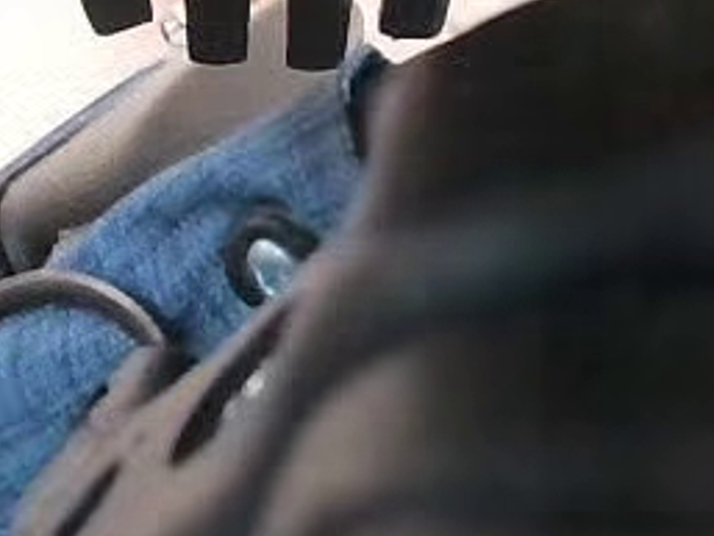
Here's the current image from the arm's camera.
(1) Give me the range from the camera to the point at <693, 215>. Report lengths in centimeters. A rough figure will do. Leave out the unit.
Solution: 5
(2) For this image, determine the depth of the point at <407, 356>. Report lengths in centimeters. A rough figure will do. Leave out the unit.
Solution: 6
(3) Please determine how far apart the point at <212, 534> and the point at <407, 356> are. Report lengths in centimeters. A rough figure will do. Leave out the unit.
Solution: 3
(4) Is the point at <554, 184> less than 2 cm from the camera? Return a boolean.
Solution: false
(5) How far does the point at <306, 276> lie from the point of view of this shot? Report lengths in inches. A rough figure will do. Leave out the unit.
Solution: 3
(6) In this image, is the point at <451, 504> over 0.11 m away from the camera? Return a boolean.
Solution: false
